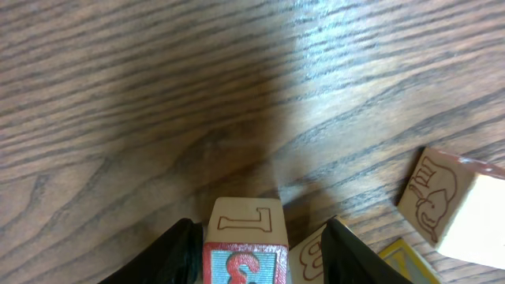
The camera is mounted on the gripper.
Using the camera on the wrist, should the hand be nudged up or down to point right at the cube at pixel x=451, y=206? Up.
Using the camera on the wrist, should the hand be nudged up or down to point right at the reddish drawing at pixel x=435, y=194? Up.
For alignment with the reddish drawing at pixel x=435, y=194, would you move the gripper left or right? Right.
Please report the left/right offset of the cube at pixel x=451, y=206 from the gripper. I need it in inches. 2.6 inches to the right.
